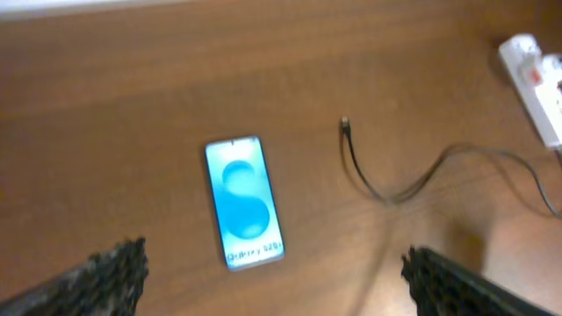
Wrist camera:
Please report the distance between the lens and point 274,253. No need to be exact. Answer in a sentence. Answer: The camera is 36 centimeters from point 274,253.
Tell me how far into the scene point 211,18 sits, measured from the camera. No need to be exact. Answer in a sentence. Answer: It's about 43 centimeters away.
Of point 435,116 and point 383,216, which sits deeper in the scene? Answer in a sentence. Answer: It's point 435,116.
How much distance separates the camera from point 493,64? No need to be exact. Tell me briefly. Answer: 53 centimeters from the camera.
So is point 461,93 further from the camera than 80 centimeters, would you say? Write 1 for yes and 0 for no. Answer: 0
